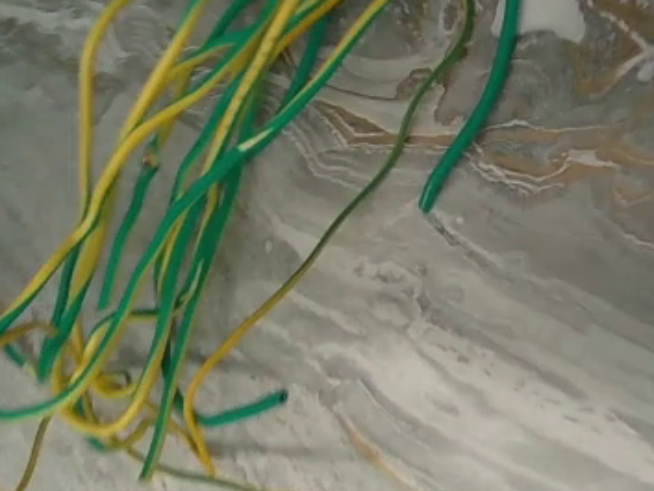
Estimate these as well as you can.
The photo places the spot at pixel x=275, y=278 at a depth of 19.2 cm.
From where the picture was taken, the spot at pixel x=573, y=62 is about 15.7 cm away.
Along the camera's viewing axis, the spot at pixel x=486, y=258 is 16.4 cm out.
